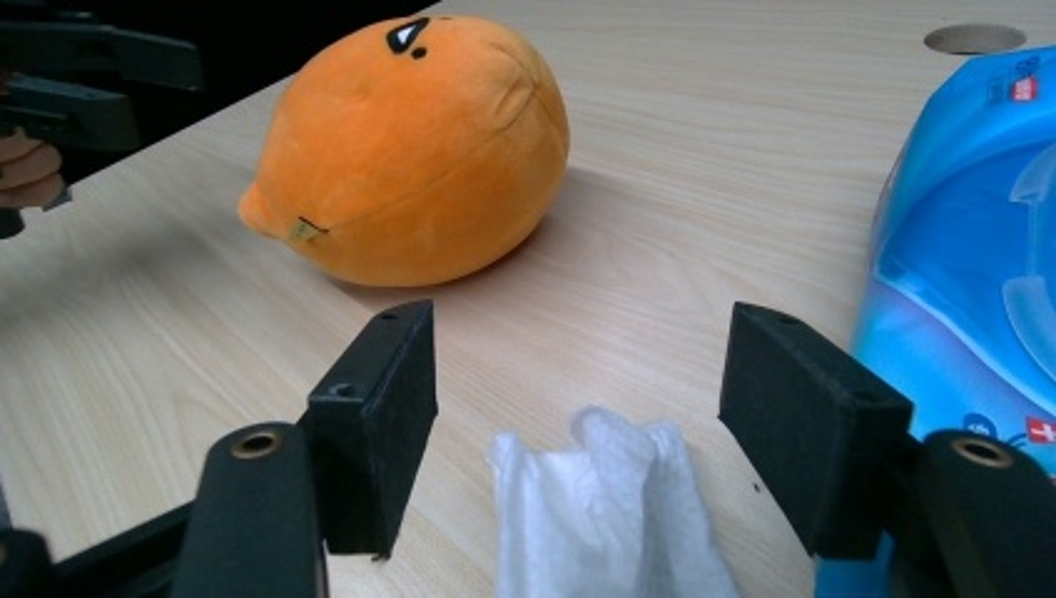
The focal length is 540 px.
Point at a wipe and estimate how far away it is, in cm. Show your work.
Pixel: (603, 517)
Edges: (496, 502), (701, 502)
Apparent size = 701 − 496 = 205 px
Real size ≈ 5.7 cm
Depth = focal length × real size ÷ apparent size = 540 × 5.7 ÷ 205 = 15.0 cm
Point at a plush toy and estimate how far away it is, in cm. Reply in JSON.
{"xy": [404, 185], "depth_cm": 20.2}
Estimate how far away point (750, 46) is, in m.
0.389
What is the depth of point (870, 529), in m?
0.068
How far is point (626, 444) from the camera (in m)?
0.142
